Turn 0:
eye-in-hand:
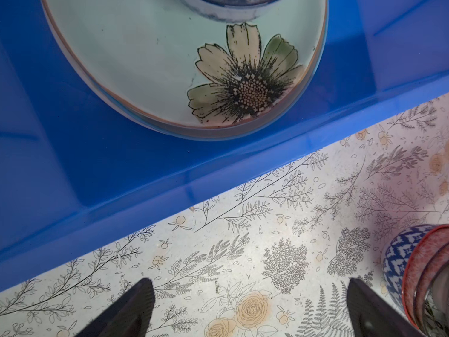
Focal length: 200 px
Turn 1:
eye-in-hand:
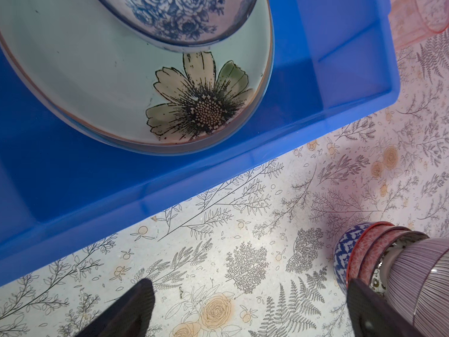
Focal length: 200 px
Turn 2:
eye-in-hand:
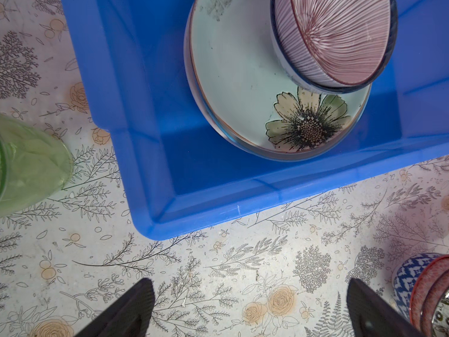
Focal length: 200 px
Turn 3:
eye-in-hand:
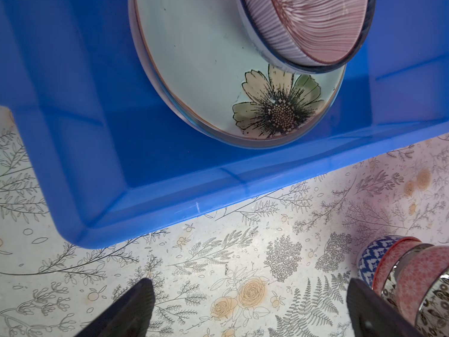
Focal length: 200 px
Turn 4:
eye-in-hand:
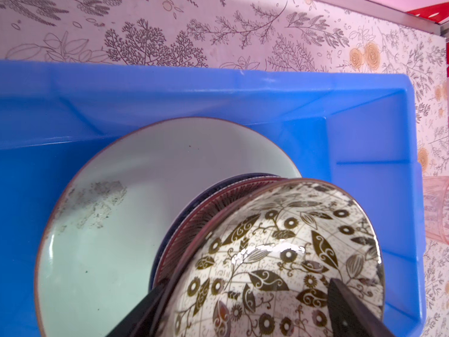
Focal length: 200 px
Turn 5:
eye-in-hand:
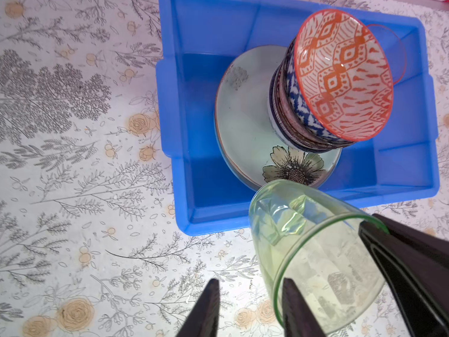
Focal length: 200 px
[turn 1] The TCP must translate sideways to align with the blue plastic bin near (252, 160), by 0.2 cm right.
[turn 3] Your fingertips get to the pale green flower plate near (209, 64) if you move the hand 3.6 cm left, 9.0 cm up and 14.4 cm forward.
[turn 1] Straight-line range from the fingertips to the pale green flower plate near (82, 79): 18.2 cm.
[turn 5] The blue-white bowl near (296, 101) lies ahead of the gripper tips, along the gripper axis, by 12.5 cm.
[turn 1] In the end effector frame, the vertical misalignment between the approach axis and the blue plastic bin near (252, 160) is 3.2 cm up.
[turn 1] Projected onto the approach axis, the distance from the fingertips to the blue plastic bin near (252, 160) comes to 7.2 cm.
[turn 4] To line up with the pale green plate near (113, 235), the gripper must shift left.
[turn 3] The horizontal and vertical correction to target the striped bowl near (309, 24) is 5.2 cm right and 11.9 cm up.
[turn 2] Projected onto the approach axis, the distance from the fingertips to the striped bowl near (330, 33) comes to 17.1 cm.
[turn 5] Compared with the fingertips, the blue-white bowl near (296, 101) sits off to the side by 4.2 cm right.
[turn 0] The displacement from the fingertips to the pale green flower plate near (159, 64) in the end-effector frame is 6.7 cm left, 8.9 cm up and 10.9 cm forward.
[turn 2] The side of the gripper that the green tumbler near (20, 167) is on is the left.
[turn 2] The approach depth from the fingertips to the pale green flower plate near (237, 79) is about 16.9 cm.
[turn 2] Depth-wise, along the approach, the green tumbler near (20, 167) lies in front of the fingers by 6.6 cm.
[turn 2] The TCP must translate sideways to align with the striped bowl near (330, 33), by 8.0 cm right.
